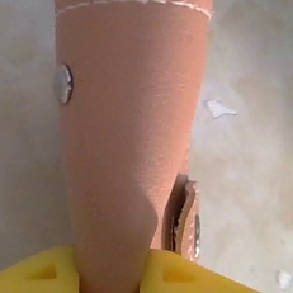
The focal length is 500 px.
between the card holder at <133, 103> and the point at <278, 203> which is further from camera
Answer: the point at <278, 203>
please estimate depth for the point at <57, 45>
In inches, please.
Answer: about 3.3 inches
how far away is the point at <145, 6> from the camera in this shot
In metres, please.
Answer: about 0.076 metres
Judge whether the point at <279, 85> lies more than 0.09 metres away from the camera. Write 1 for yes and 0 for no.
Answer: 1
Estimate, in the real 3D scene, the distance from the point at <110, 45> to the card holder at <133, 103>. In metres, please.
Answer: about 0.010 metres
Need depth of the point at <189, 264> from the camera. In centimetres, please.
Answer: about 8.6 centimetres
